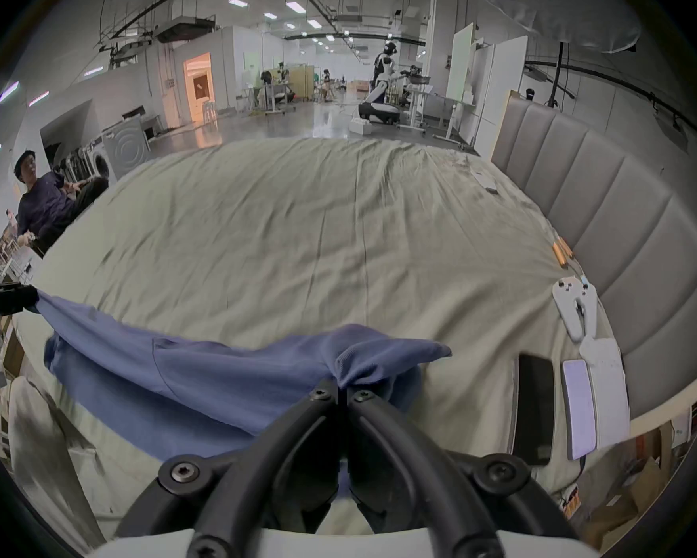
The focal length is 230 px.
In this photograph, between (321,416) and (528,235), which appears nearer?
(321,416)

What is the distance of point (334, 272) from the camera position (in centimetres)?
33.6

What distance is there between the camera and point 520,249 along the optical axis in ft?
1.326

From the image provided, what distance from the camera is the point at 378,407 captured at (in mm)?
75

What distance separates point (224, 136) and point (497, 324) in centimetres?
458.9

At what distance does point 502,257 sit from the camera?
1.252 feet

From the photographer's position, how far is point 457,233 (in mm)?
418

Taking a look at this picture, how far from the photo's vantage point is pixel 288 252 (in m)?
0.358

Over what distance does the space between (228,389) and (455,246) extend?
411 millimetres

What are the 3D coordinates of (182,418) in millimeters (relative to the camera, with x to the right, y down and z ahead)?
(-166, 139, 155)

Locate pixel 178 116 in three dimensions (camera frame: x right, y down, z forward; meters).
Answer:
(-5.191, -5.066, 4.393)

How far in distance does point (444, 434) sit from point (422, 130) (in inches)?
157.80

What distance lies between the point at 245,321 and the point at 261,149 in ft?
2.445

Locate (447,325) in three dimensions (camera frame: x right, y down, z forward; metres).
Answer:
(0.135, 0.062, 0.281)

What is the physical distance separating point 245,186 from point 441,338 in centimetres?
55.6

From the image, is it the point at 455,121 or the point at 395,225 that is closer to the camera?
the point at 395,225

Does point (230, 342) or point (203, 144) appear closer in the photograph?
point (230, 342)

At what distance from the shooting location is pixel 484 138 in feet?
7.385

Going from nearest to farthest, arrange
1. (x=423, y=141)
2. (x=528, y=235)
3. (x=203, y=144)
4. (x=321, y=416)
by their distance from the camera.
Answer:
1. (x=321, y=416)
2. (x=528, y=235)
3. (x=423, y=141)
4. (x=203, y=144)

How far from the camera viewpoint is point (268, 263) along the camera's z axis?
1.116 feet

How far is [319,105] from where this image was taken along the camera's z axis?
15.558ft

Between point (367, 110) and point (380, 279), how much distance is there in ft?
12.709

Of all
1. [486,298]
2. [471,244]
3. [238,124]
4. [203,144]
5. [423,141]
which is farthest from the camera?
[238,124]
